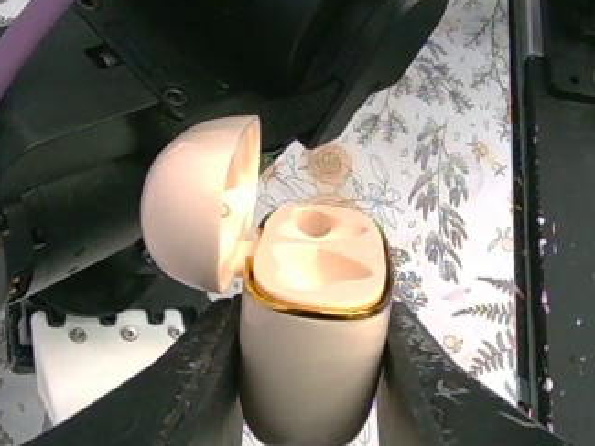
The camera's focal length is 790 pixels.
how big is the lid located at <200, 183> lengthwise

2.5 centimetres

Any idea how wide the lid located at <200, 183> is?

1.7 centimetres

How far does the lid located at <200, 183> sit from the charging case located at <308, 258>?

1.9 centimetres

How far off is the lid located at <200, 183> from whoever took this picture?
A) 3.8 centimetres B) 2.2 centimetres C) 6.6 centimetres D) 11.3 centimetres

D

